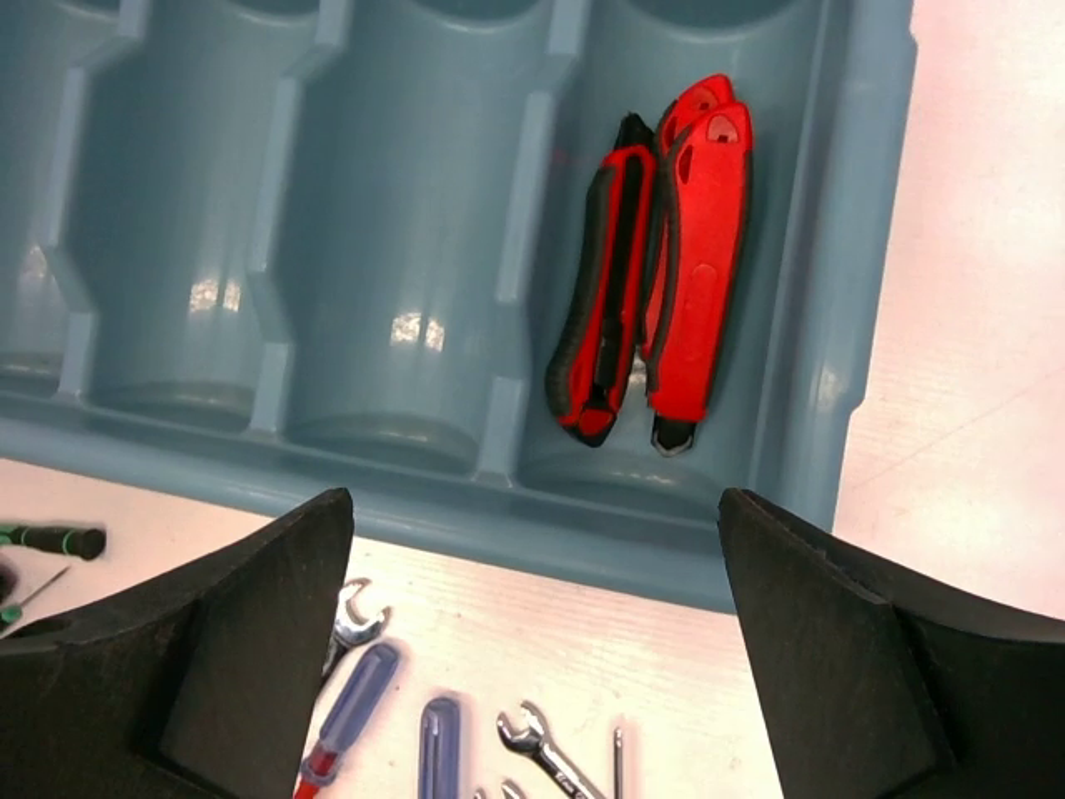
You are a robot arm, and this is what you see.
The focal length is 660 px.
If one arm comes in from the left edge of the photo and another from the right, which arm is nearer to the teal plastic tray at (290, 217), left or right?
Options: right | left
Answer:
left
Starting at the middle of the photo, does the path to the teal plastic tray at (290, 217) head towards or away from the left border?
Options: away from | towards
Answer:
towards
